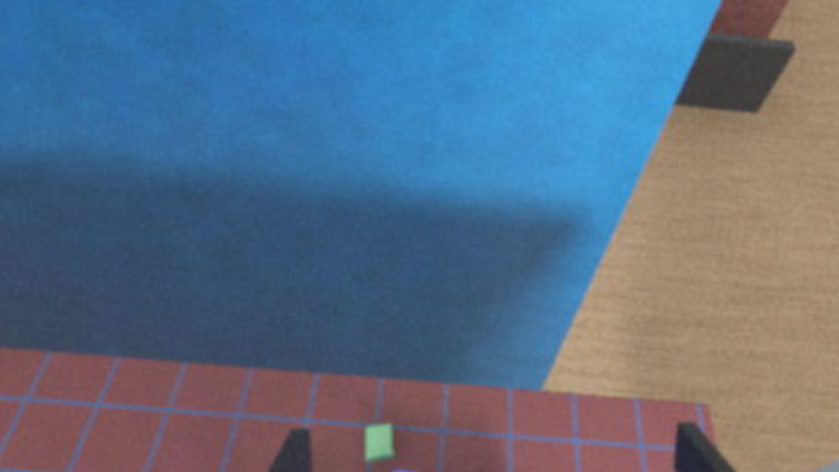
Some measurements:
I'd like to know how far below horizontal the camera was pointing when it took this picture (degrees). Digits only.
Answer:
52
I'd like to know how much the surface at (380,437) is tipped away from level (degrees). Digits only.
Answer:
1
